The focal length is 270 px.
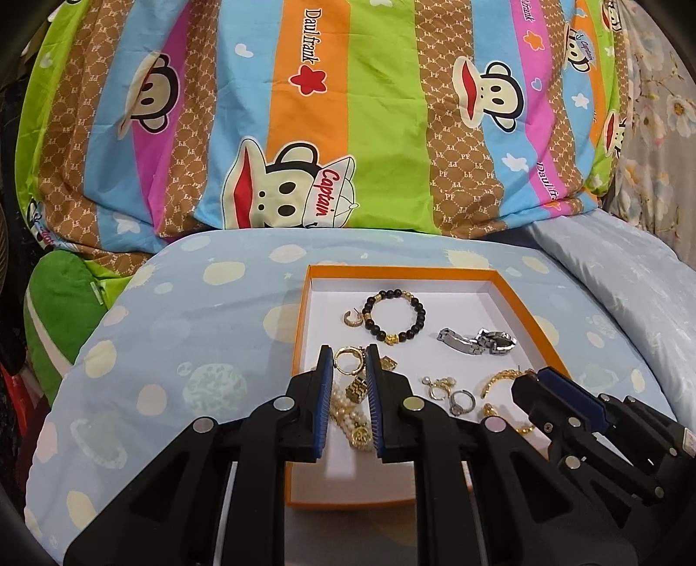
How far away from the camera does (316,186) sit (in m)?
0.40

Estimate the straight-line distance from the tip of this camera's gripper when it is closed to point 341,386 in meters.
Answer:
0.06

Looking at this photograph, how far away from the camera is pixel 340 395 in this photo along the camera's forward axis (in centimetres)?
16.1

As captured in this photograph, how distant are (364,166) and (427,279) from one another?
23.7 centimetres

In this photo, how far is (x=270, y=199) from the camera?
380mm

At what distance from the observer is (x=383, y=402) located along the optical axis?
0.08 metres

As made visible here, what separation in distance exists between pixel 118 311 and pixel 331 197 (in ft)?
1.11

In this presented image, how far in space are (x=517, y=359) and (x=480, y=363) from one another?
0.04 meters

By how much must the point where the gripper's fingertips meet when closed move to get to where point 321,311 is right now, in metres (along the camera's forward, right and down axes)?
(0.113, -0.024, -0.008)

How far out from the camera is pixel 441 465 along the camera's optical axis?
5.2 cm

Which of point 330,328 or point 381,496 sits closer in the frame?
point 381,496

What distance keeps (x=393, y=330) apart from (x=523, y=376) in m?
0.13

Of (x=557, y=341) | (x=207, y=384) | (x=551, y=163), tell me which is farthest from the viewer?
(x=551, y=163)

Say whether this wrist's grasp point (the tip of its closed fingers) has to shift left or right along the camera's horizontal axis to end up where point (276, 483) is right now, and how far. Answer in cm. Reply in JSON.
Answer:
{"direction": "left", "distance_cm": 1.6}

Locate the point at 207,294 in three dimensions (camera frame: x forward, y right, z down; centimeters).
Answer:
(25.1, -14.6, 1.2)

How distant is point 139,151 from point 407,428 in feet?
1.93

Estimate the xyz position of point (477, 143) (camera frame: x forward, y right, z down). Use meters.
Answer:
(0.435, 0.257, -0.275)

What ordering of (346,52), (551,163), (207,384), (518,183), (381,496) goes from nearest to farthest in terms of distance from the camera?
(381,496) → (207,384) → (346,52) → (518,183) → (551,163)

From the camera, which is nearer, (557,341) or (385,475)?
(385,475)

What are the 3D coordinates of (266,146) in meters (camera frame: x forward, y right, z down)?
(0.358, -0.124, -0.208)

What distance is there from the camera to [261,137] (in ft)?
1.16

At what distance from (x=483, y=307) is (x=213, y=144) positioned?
1.557 ft

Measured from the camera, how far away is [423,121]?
1.331 feet

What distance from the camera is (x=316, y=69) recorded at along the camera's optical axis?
0.36 metres

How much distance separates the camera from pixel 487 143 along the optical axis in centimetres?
43.9

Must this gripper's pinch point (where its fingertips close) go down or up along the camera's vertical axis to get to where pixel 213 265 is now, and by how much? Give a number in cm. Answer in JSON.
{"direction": "up", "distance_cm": 5.5}

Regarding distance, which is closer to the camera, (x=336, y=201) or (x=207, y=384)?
(x=207, y=384)
